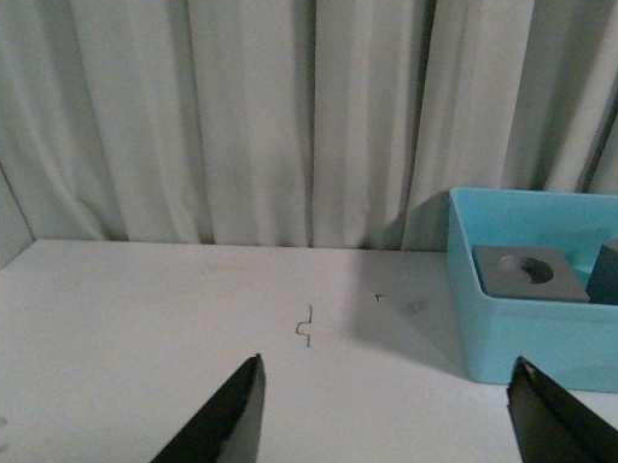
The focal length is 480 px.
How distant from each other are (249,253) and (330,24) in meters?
0.30

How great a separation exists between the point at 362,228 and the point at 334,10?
10.53 inches

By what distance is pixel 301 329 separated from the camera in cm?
51.5

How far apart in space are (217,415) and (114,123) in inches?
22.09

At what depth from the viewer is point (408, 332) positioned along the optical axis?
1.663 feet

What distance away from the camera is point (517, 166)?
0.59m

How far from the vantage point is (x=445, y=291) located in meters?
0.57

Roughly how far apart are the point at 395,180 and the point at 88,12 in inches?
14.85

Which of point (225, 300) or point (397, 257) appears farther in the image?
point (397, 257)

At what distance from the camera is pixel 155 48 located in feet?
1.75

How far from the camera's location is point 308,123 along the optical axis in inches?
22.71

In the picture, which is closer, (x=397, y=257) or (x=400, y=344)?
(x=400, y=344)

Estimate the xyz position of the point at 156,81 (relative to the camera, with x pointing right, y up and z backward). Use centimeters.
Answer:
(-16.8, 16.6, -55.1)

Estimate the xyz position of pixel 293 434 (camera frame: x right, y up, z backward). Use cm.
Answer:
(-1.3, -17.1, -39.6)

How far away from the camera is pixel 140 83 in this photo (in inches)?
21.64

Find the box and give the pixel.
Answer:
(573, 337)

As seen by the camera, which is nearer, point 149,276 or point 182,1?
point 182,1

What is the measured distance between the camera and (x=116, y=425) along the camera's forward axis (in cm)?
41.1
